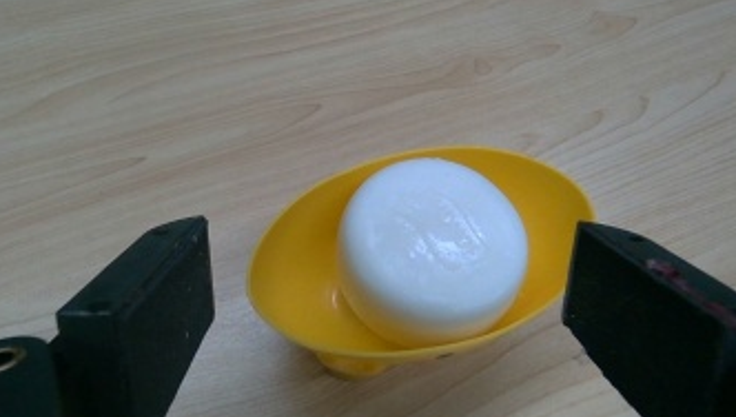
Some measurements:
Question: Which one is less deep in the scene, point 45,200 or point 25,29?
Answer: point 45,200

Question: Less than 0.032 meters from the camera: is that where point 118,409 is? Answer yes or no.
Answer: no

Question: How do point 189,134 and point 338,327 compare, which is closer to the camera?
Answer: point 338,327

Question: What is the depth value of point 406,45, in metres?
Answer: 0.306 meters

